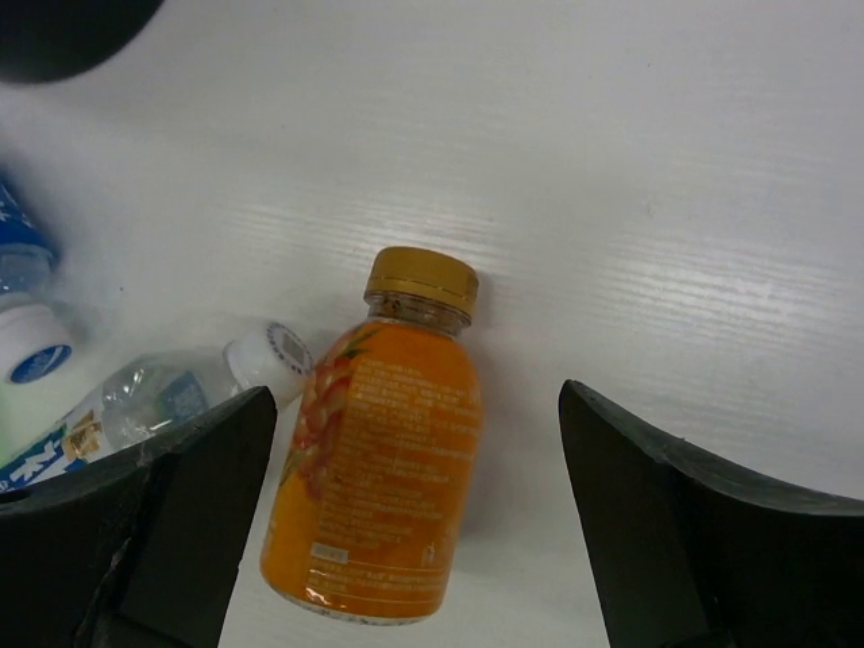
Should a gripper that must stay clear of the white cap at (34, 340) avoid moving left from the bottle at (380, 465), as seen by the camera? yes
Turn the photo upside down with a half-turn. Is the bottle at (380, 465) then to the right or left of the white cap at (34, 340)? left
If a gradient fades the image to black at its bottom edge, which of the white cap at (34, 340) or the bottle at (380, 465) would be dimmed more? the bottle
